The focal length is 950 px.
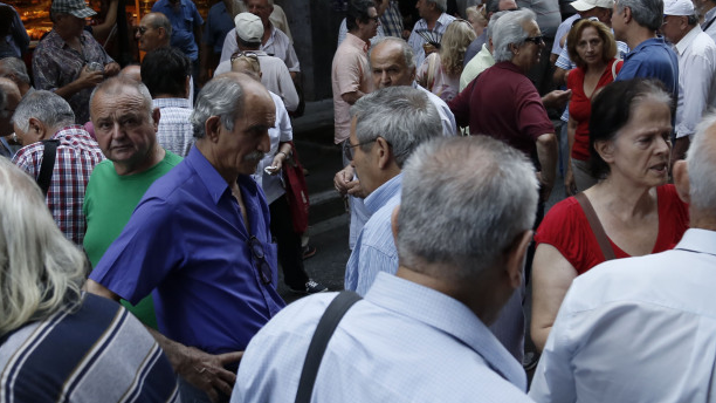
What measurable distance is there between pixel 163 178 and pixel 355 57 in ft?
14.2

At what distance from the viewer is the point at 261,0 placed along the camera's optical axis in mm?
8856

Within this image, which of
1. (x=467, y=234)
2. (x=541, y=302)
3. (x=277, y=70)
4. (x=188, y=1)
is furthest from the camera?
(x=188, y=1)

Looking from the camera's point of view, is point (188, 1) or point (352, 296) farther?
point (188, 1)

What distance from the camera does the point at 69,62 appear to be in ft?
24.2

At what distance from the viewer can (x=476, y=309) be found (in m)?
1.80

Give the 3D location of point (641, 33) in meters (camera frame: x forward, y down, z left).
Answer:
(5.92, -1.05, -1.77)

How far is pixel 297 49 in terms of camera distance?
1386 cm

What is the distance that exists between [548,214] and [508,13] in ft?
9.80

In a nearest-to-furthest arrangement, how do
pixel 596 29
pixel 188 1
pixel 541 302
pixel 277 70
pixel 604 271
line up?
pixel 604 271 → pixel 541 302 → pixel 596 29 → pixel 277 70 → pixel 188 1

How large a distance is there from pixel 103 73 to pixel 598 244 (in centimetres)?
497

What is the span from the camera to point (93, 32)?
397 inches

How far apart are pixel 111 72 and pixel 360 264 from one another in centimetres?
488

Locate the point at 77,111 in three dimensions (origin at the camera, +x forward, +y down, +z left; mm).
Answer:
(7231, -681, 2128)

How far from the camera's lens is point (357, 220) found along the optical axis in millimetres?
4954

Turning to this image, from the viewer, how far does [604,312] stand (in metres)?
2.11

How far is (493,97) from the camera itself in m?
5.53

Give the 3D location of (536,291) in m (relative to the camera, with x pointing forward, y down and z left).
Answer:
(3.03, 0.28, -0.57)

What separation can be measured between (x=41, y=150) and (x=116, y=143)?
670 millimetres

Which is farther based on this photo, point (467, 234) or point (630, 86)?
point (630, 86)

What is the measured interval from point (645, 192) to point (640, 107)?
30 cm

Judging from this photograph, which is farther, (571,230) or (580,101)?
(580,101)

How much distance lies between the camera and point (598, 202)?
125 inches
